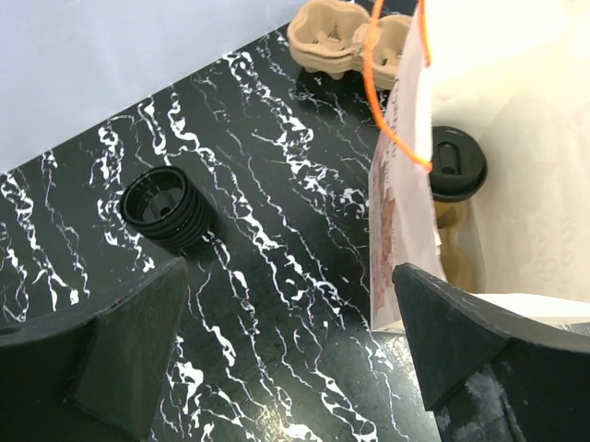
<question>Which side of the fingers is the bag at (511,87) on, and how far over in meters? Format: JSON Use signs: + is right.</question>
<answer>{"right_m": 0.190}</answer>
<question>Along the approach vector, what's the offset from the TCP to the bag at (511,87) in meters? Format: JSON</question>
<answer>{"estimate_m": 0.215}</answer>
